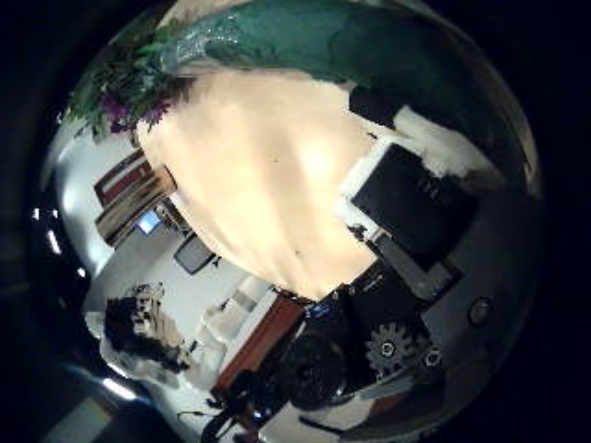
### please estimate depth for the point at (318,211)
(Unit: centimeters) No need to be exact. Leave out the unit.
13

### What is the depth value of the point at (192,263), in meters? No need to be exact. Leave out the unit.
1.67

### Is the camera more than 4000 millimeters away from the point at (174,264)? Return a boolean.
False

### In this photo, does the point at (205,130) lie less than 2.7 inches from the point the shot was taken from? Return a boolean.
False

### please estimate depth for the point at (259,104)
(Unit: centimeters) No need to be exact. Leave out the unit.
9

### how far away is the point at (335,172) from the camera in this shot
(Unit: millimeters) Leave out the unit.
97

